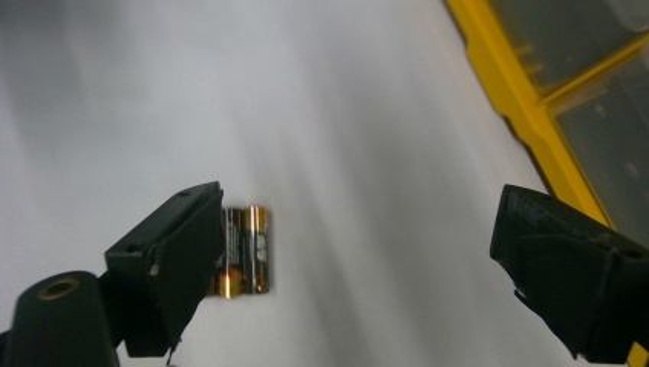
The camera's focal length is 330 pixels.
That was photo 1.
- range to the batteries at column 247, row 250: 187 mm.
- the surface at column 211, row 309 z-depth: 187 mm.
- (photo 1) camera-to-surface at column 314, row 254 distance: 202 mm.
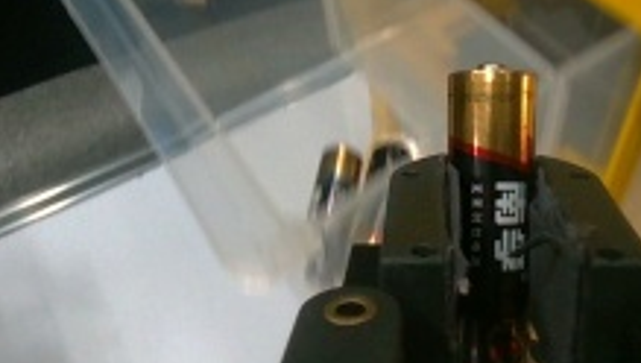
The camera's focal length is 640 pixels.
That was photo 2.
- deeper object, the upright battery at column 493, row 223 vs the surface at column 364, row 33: The surface at column 364, row 33.
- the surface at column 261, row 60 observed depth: 232 mm.
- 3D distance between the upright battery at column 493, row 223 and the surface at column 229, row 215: 56 mm.
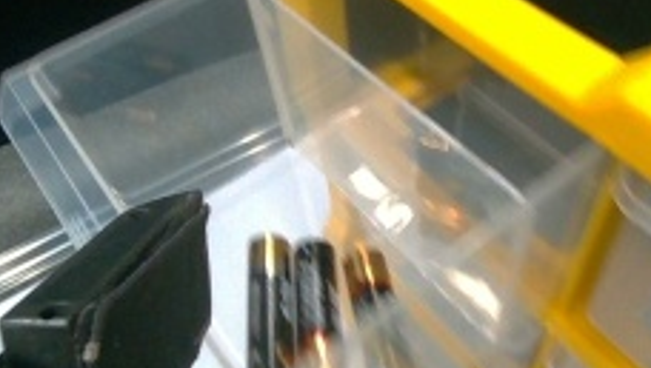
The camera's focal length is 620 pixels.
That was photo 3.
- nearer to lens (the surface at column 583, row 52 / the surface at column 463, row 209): The surface at column 583, row 52.
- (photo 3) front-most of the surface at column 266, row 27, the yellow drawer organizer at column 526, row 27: The yellow drawer organizer at column 526, row 27.
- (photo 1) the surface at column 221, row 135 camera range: 211 mm.
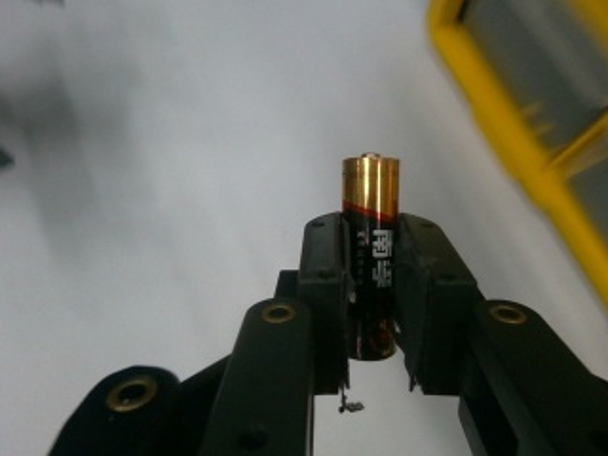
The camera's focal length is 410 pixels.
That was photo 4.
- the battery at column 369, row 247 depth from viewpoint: 96 mm.
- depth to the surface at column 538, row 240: 257 mm.
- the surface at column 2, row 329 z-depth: 264 mm.
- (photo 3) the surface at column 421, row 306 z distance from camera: 126 mm.
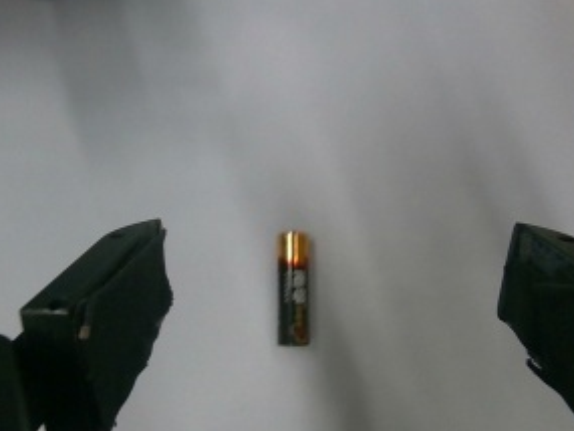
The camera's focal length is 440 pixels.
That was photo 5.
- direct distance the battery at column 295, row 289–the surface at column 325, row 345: 32 mm.
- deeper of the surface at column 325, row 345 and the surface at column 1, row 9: The surface at column 1, row 9.
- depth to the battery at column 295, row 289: 189 mm.
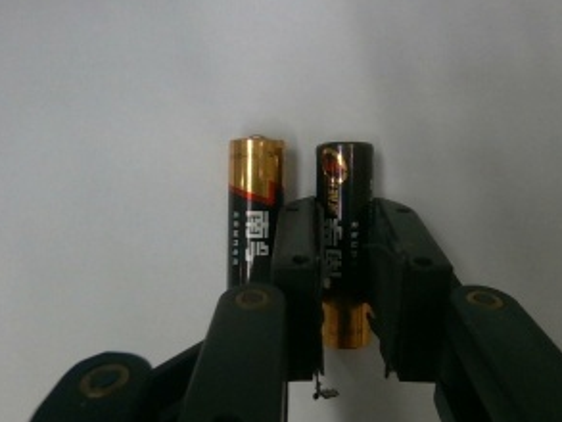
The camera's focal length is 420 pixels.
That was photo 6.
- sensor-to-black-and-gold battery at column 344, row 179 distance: 87 mm.
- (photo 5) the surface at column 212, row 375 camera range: 194 mm.
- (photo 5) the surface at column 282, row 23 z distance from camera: 232 mm.
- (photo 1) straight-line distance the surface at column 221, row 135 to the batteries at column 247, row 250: 75 mm.
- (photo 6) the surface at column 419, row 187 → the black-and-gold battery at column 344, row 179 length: 33 mm.
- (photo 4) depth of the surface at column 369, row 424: 235 mm.
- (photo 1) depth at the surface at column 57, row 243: 184 mm.
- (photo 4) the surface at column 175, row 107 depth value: 301 mm.
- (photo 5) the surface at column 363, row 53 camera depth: 228 mm.
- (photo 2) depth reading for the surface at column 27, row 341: 449 mm.
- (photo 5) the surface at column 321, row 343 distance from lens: 197 mm.
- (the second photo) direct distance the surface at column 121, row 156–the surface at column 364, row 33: 1213 mm.
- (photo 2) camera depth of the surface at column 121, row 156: 1367 mm.
